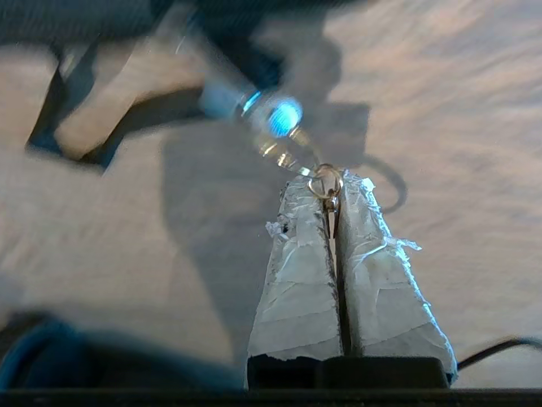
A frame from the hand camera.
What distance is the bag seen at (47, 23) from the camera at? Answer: Seen from the camera, the bag seen at (47, 23) lies at a depth of 25.4 cm.
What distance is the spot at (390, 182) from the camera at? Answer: Seen from the camera, the spot at (390, 182) lies at a depth of 31.4 cm.
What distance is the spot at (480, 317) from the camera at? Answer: Seen from the camera, the spot at (480, 317) lies at a depth of 42.8 cm.
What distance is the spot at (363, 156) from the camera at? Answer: Seen from the camera, the spot at (363, 156) lies at a depth of 30.1 cm.
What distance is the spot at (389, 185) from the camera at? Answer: Seen from the camera, the spot at (389, 185) lies at a depth of 31.6 cm.
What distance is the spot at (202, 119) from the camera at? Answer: Seen from the camera, the spot at (202, 119) lies at a depth of 29.0 cm.
